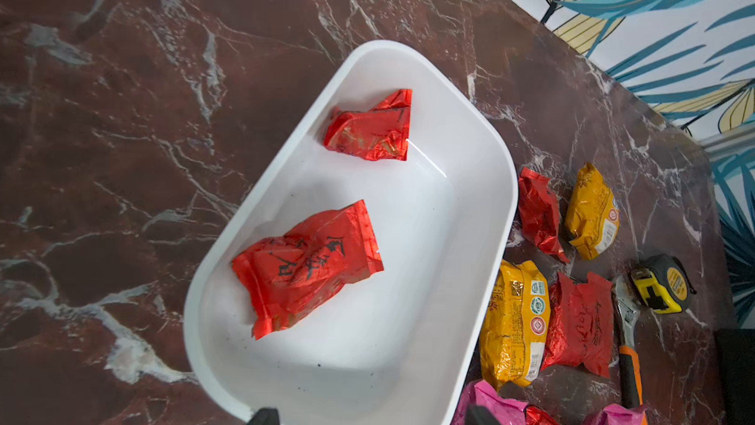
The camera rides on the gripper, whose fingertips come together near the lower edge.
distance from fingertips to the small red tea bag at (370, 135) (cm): 19.5
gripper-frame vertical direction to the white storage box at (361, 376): down
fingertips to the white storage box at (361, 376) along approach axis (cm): 10.5
